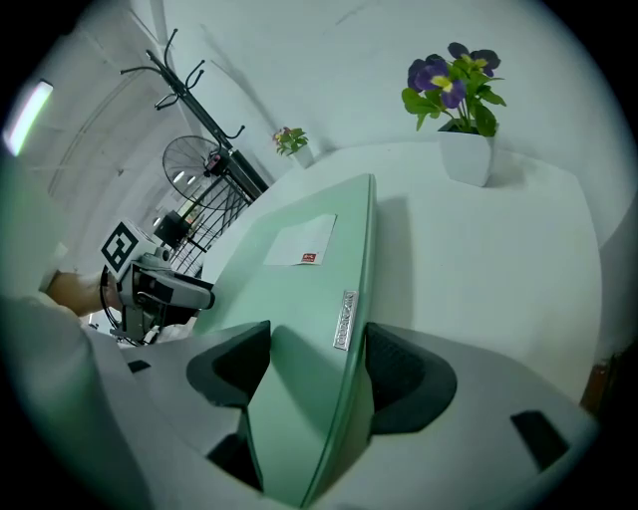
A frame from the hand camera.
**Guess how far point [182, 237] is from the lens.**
I'd say 78.9 inches.

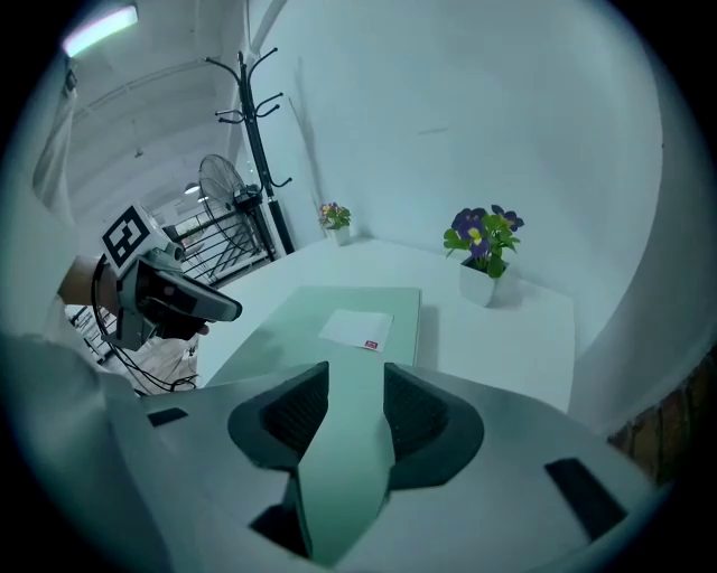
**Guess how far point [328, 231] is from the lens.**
I'd say 22.9 inches.

